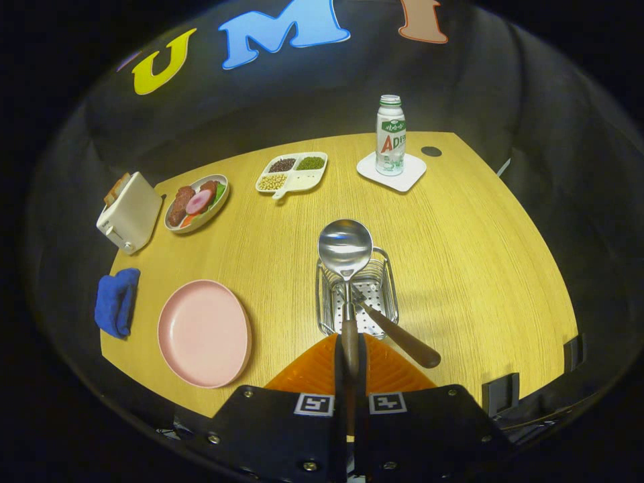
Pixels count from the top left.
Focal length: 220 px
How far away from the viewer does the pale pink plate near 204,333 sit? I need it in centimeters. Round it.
Roughly 29 cm.

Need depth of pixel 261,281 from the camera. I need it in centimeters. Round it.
Roughly 34 cm.

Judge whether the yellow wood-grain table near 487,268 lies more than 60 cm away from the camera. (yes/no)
No.

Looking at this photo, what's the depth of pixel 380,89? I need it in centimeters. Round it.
Roughly 46 cm.

